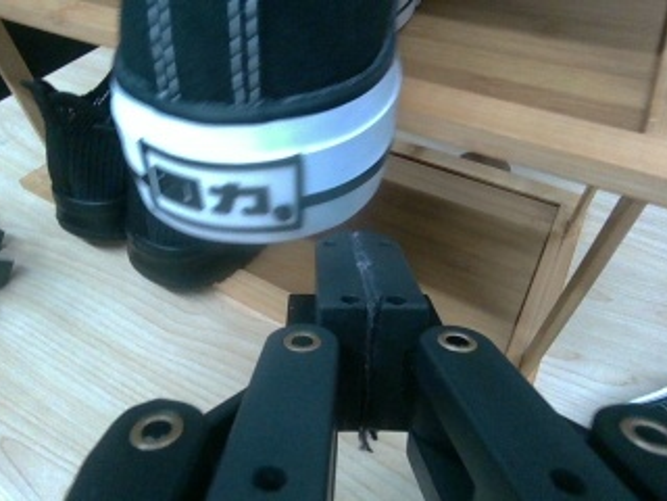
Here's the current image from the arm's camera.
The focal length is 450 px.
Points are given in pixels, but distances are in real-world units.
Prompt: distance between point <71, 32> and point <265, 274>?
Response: About 0.194 m.

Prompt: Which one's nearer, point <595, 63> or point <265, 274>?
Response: Point <595, 63> is the nearer one.

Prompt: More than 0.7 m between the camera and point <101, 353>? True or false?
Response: false

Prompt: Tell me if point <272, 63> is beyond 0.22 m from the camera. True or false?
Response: false

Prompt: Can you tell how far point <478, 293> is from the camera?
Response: The depth is 0.331 m.

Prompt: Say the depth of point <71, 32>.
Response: About 0.220 m from the camera.

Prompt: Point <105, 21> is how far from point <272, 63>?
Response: Looks like 0.156 m.

